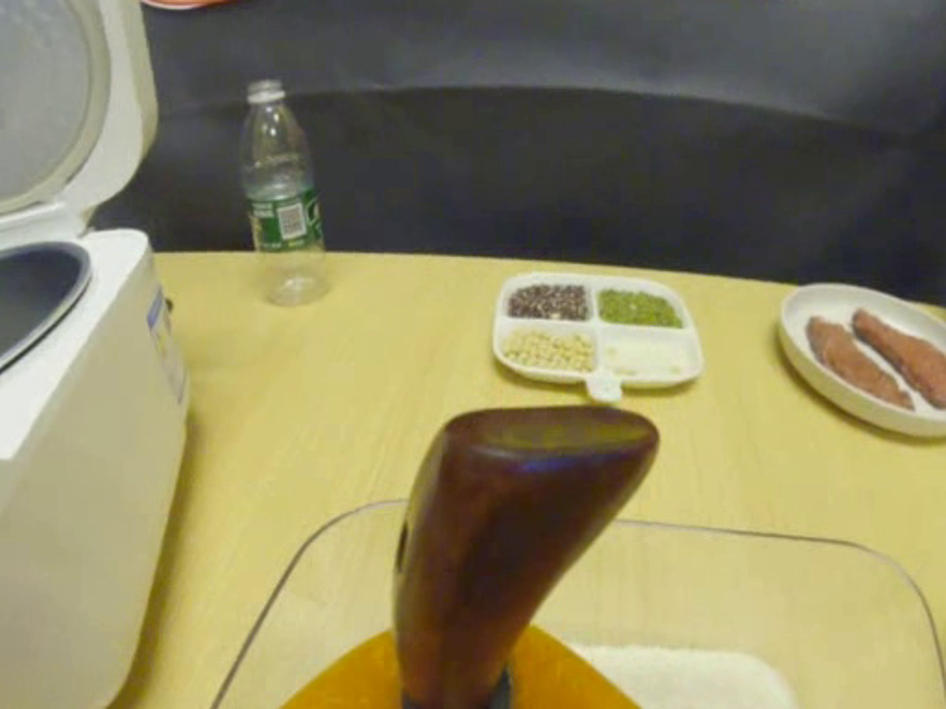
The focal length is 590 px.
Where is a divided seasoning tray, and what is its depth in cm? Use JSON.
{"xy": [595, 331], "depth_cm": 44.4}
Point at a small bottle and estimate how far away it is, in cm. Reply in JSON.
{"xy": [274, 156], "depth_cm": 44.1}
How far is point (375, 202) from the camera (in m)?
0.652
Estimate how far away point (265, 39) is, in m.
0.539
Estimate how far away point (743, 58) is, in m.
0.487
